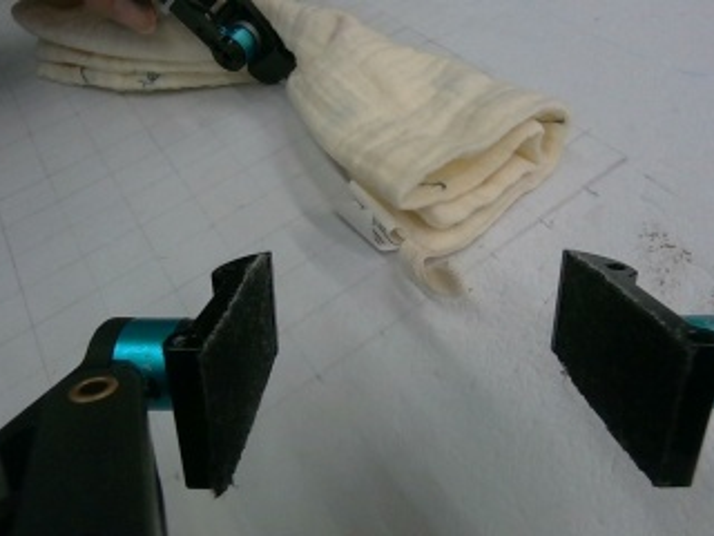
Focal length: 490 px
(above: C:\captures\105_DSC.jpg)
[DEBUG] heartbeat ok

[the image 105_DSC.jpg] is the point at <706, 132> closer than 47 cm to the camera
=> yes
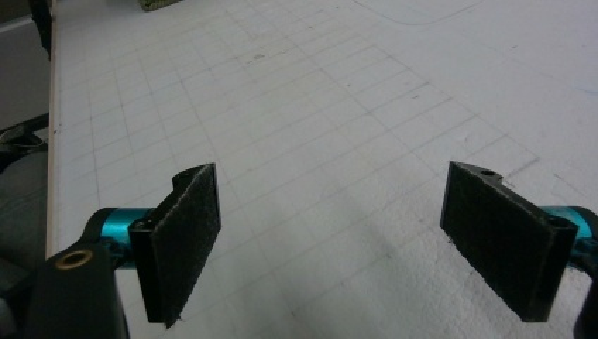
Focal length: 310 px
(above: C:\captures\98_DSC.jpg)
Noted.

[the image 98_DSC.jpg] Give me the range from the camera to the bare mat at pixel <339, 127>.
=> around 18.7 cm
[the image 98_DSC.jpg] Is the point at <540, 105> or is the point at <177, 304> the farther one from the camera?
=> the point at <540, 105>
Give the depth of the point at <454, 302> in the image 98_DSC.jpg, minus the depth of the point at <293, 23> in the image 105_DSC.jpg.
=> -8.5 cm
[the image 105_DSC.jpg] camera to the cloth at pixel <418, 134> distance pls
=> around 17.2 cm
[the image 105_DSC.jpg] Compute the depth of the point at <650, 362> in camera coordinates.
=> around 7.3 cm
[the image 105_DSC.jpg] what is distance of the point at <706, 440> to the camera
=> around 11.5 cm
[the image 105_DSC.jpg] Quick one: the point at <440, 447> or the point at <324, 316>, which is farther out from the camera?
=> the point at <324, 316>
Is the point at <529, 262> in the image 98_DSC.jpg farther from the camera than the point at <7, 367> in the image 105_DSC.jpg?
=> no
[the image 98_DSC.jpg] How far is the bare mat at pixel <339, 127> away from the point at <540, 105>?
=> around 11.6 cm
